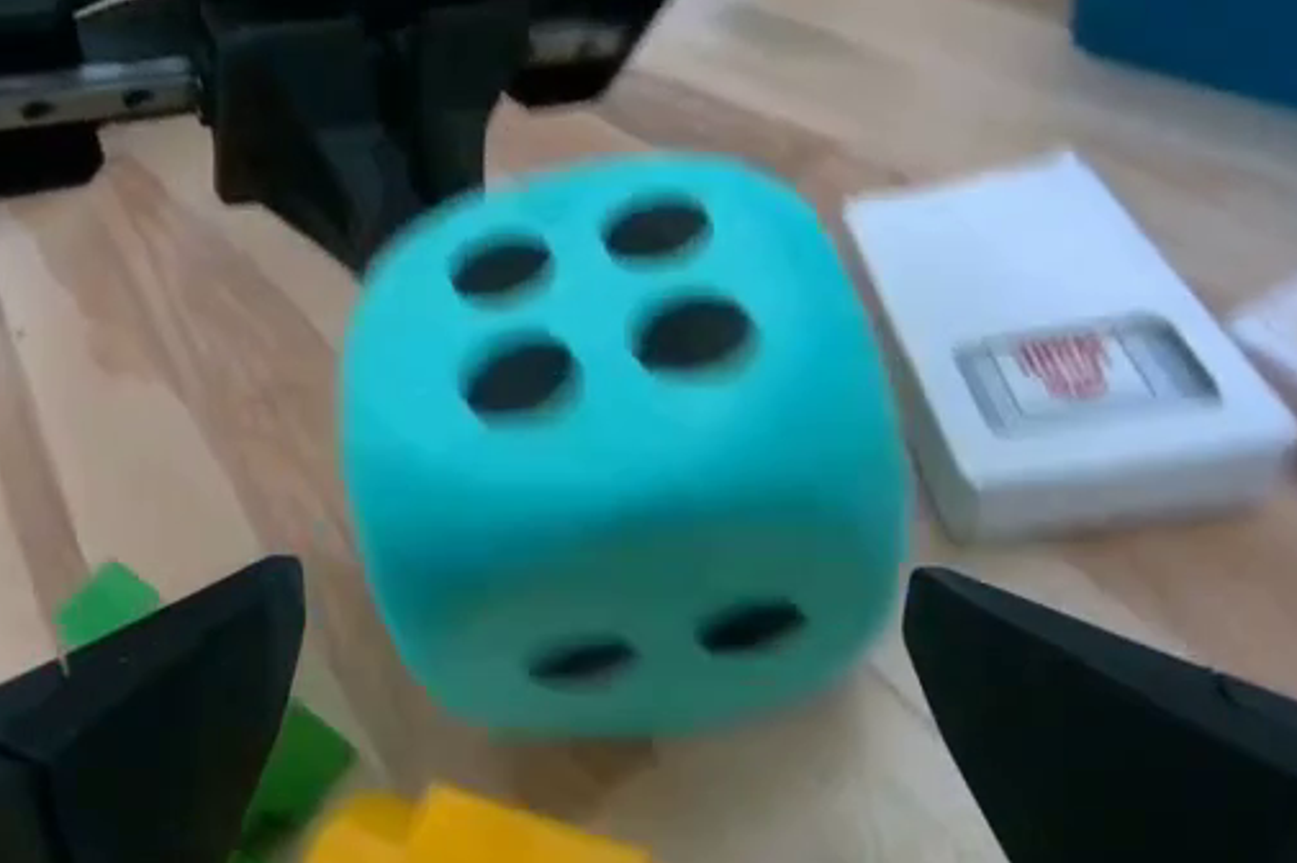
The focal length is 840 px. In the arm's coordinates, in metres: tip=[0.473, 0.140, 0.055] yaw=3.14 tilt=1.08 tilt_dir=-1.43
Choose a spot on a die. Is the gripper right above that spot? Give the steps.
Die: at (622, 461)
Where the gripper would land: (609, 593)
Error right in the picture ≈ 0.006 m
Error up in the picture ≈ 0.006 m
Picture right, in the arm's axes = (cos(yaw), sin(yaw)) = (cos(3.14), sin(3.14)) = (-1.000, 0.002)
Picture up, in the arm's axes = (-sin(yaw), cos(yaw)) = (-0.002, -1.000)
Move = error right · picture right + error up · picture up = 0.006 · (-1.000, 0.002) + 0.006 · (-0.002, -1.000) = (-0.006, -0.006) m
Target = tip + move = (0.473, 0.140) + (-0.006, -0.006) = (0.467, 0.134) m
Distance to move = √((-0.006)² + (-0.006)²) = 0.008 m
Lined up (within 0.02 m)? 0.008 < 0.02, so yes
